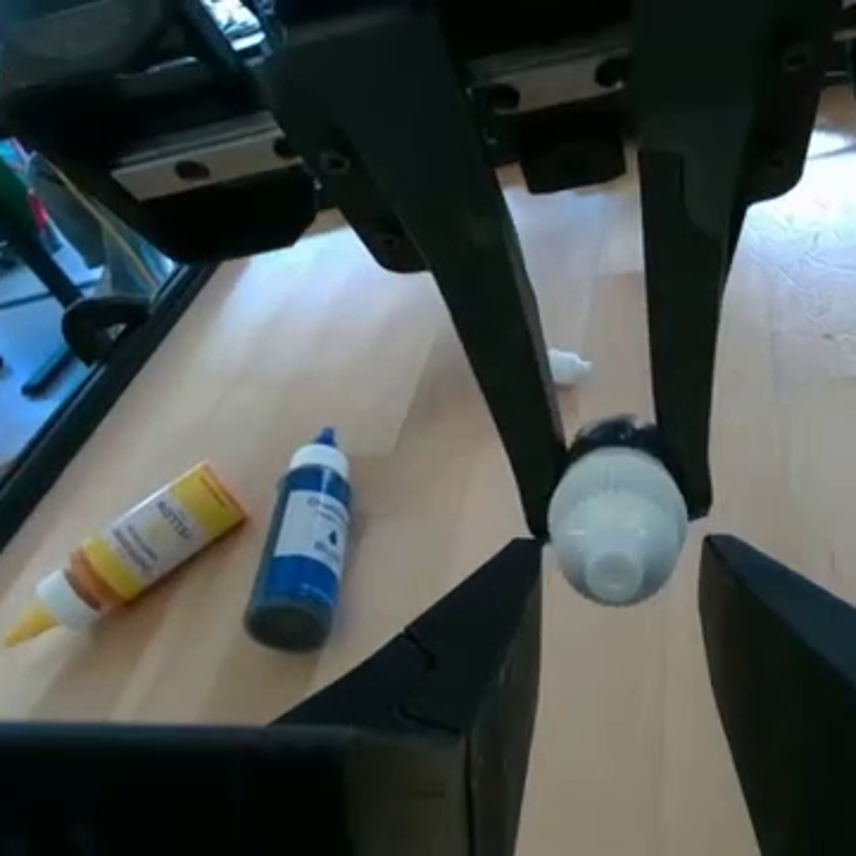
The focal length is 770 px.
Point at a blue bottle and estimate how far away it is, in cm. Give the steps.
Position in the image: (305, 545)
Edge pixels: (269, 529), (345, 549)
Apparent size = √((345 - 269)² + (549 - 529)²) = 79 px
Actual size ≈ 3.3 cm
Distance from the camera = focal length × actual size / apparent size = 770 × 3.3 / 79 = 32.2 cm
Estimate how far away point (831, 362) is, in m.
0.34
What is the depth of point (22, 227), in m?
2.72
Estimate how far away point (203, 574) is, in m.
0.37
